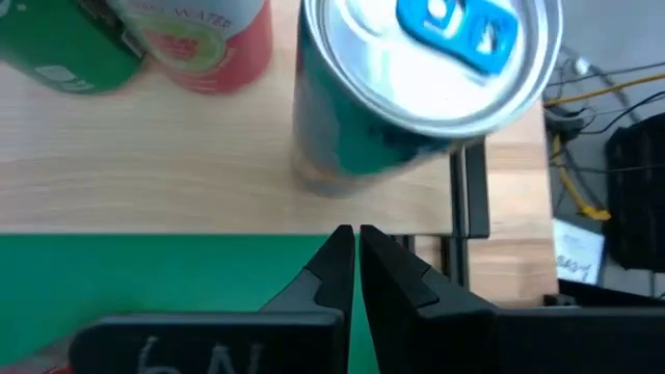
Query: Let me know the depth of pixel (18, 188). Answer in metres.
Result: 0.173
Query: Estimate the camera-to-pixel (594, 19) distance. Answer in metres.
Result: 1.452
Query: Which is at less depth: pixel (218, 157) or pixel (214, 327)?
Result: pixel (214, 327)
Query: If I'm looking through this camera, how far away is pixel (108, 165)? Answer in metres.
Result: 0.180
